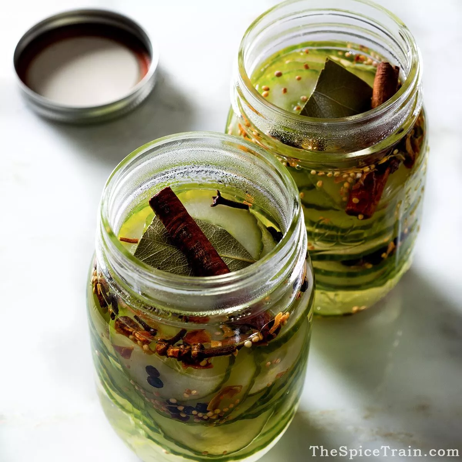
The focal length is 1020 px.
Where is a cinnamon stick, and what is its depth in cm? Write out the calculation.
Location: (187, 235)
Edge pixels: (157, 193), (216, 274)
Size in pixels = √((216 - 157)² + (274 - 193)²) = 100 px
True size ≈ 3.5 cm
Depth = focal length × true size / size in pixels = 1020 × 3.5 / 100 = 35.7 cm
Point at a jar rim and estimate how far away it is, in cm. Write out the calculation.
Location: (198, 281)
Edge pixels: (97, 237), (302, 216)
Size in pixels = √((302 - 97)² + (237 - 216)²) = 206 px
True size ≈ 6.7 cm
Depth = focal length × true size / size in pixels = 1020 × 6.7 / 206 = 33.2 cm
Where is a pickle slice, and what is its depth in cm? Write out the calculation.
Location: (169, 372)
Edge pixels: (118, 358), (219, 386)
Size in pixels = √((219 - 118)² + (386 - 358)²) = 105 px
True size ≈ 3.6 cm
Depth = focal length × true size / size in pixels = 1020 × 3.6 / 105 = 35.0 cm
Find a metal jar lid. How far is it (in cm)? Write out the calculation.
Location: (87, 31)
Edge pixels: (14, 67), (157, 59)
Size in pixels = √((157 - 14)² + (67 - 59)²) = 143 px
True size ≈ 7.6 cm
Depth = focal length × true size / size in pixels = 1020 × 7.6 / 143 = 54.2 cm
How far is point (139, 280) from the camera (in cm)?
33.0
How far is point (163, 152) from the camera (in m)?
0.365
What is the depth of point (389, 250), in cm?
42.3
